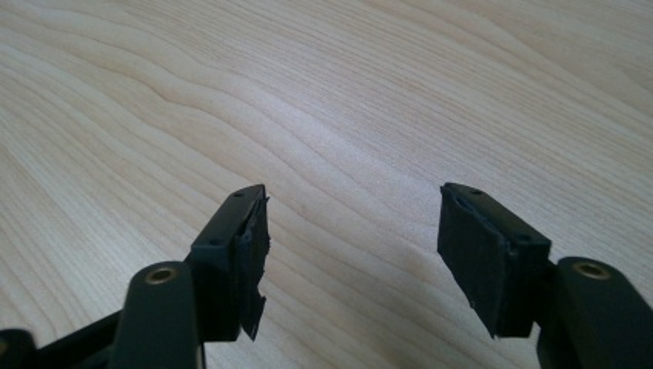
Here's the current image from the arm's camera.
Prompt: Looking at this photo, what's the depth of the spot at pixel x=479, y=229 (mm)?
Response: About 75 mm.

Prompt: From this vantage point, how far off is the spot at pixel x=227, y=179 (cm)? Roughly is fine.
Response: Somewhere near 15 cm.

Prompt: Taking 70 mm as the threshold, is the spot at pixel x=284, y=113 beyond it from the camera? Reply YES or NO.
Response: YES

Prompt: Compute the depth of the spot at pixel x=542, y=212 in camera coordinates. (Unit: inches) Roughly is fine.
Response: Roughly 5 in.

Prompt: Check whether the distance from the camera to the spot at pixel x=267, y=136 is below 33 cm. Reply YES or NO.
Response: YES

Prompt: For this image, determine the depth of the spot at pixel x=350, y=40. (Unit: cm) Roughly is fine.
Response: Somewhere near 17 cm.

